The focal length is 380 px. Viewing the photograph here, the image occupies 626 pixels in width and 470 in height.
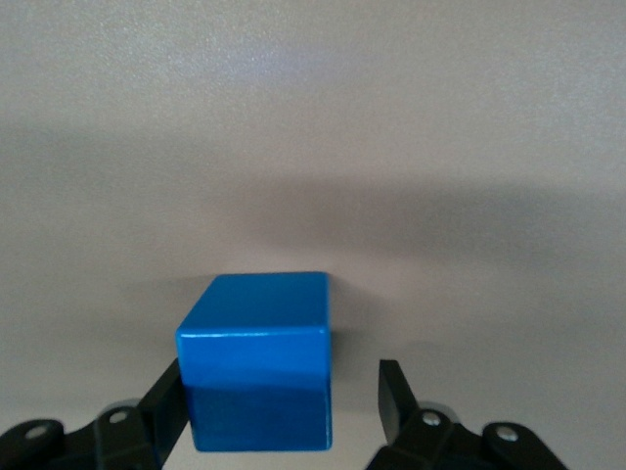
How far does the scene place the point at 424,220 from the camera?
0.156m

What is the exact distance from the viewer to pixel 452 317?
6.63 inches

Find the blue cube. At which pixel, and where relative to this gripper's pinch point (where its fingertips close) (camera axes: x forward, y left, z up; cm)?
(260, 334), offset (-4.2, 0.7, 2.8)

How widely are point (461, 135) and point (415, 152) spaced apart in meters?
0.019

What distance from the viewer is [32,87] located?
0.476 feet

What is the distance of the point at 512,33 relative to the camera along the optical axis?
13.6 centimetres

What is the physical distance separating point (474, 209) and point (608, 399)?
4.67 inches

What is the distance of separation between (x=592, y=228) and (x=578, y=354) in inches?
2.38

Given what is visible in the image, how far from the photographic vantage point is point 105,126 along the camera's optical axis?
0.149 m

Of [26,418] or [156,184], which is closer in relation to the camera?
[156,184]

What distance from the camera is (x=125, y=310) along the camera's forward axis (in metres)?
0.171

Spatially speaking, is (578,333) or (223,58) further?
(578,333)

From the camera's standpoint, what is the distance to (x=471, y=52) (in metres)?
0.138

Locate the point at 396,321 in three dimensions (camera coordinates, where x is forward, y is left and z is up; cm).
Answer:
(17.0, -3.6, -3.8)

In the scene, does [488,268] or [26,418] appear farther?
[26,418]

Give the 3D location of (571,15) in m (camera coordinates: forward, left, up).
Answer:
(0.134, -0.091, 0.079)

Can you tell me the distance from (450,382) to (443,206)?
0.086 metres

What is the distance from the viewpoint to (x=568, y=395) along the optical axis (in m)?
0.178
